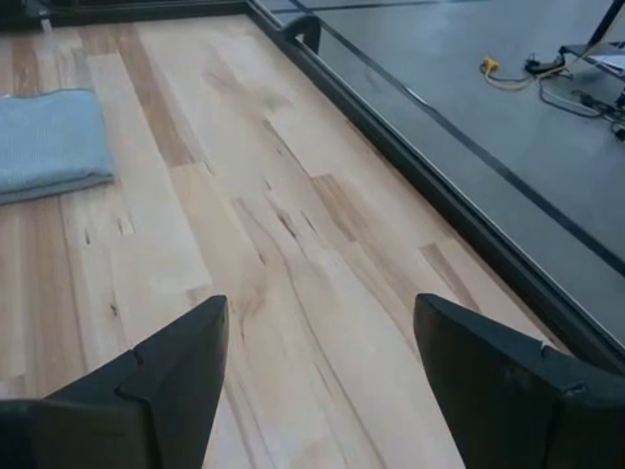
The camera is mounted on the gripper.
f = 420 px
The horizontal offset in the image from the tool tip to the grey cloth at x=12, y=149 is 259mm to the left.
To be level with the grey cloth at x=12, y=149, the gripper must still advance 294mm.
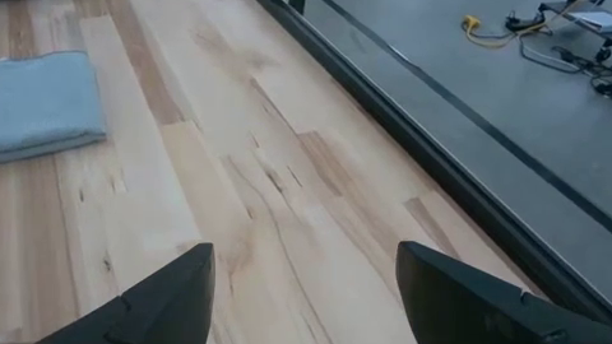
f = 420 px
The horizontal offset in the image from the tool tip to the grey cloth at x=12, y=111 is 252mm to the left.
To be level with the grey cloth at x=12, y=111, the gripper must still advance 294mm.
